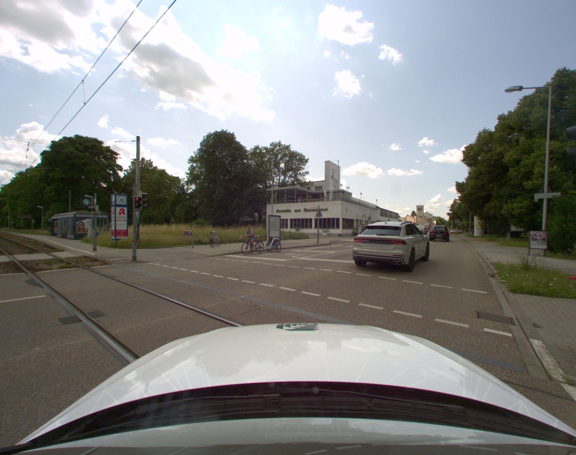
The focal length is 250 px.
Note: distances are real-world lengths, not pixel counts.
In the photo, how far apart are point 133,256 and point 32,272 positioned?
3452mm

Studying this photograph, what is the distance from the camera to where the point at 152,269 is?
9.46 m

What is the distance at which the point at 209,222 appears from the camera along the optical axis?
49660mm

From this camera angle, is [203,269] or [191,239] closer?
[203,269]

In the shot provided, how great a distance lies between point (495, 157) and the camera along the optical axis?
981 inches

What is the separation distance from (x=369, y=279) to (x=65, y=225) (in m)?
33.3

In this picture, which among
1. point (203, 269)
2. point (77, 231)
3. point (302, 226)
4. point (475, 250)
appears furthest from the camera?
point (302, 226)

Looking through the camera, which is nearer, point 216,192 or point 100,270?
point 100,270

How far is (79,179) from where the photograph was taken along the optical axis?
56.0 meters

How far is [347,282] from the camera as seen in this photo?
22.3 ft

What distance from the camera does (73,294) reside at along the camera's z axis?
5981 millimetres

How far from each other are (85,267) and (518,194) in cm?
3376

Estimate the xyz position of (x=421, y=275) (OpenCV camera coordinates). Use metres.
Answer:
(4.16, 1.49, 7.83)

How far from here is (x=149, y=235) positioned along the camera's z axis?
66.1 feet

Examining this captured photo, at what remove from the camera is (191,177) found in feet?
214

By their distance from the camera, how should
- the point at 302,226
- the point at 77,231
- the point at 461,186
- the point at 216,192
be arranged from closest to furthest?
1. the point at 77,231
2. the point at 461,186
3. the point at 302,226
4. the point at 216,192

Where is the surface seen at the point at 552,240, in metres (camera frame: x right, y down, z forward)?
(12.55, 0.59, 11.80)

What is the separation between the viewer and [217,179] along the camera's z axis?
44.5m

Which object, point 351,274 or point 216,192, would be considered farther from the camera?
point 216,192

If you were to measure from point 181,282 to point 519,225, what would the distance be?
2993 cm

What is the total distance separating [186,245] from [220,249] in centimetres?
346

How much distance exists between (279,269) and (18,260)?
1276cm

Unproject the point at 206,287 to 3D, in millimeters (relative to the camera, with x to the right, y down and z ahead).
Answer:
(-2057, 1500, 6455)
